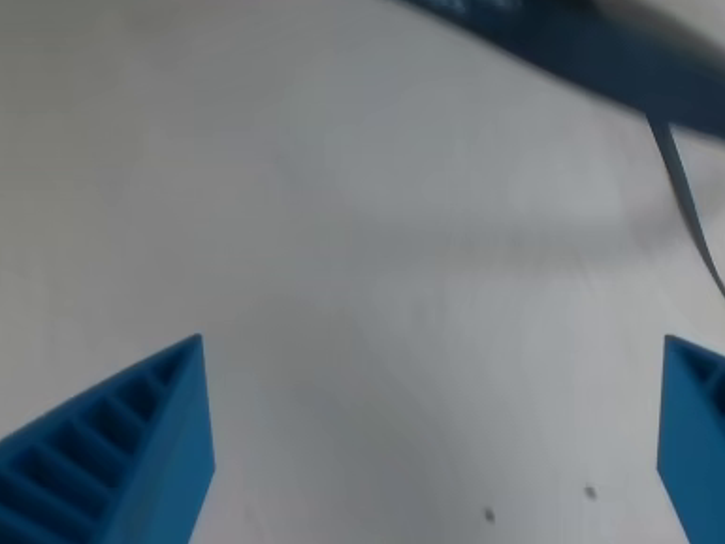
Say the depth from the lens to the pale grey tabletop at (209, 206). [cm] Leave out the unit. 36
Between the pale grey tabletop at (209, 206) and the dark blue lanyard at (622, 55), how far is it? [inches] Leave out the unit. 5
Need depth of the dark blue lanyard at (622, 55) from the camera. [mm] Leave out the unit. 321
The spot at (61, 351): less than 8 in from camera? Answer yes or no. no
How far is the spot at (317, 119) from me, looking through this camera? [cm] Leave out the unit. 35
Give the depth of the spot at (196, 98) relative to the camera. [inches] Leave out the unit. 14
